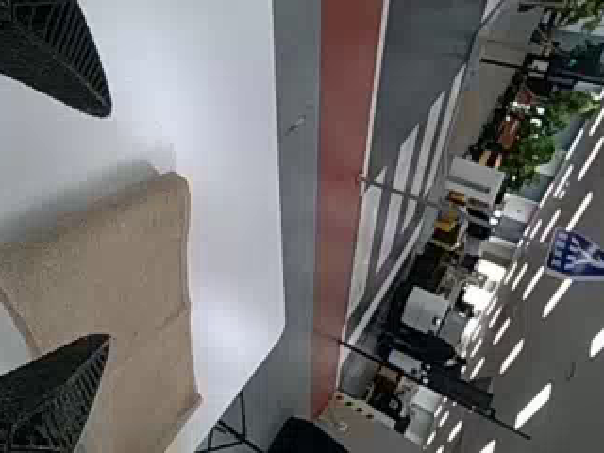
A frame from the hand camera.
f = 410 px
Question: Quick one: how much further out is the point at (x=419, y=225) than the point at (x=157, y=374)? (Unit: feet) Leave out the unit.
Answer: 23.3

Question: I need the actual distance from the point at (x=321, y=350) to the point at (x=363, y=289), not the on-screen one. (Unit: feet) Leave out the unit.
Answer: 3.6

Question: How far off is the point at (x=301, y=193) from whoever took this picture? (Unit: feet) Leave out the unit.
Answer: 9.1

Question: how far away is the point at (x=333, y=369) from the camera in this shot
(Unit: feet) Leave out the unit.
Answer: 18.8

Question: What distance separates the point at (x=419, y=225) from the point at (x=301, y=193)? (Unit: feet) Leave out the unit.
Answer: 17.4

